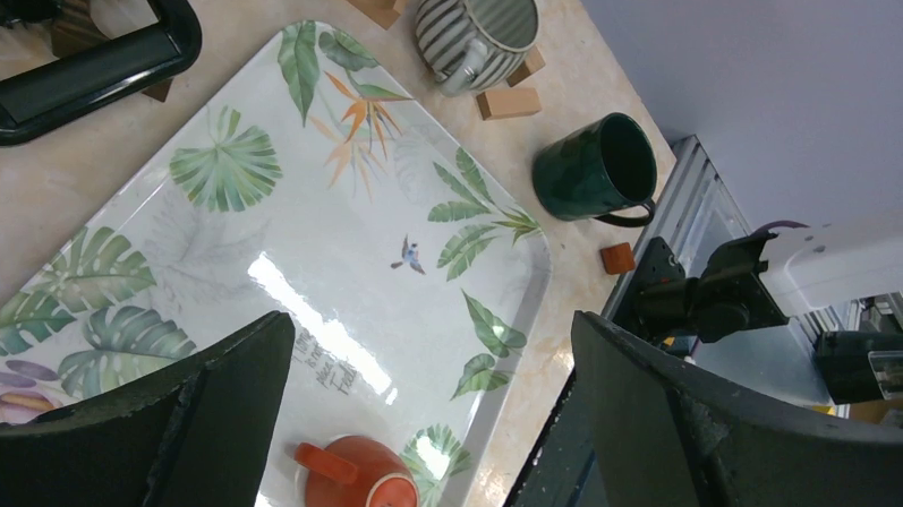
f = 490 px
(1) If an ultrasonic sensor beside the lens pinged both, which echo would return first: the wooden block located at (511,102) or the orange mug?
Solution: the orange mug
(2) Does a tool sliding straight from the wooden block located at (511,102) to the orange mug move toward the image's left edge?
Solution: yes
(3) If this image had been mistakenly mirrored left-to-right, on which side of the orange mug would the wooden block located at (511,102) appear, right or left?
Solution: left
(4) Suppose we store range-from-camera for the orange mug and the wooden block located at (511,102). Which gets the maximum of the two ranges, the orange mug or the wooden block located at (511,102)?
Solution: the wooden block
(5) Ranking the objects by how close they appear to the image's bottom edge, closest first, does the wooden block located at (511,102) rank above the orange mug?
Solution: no
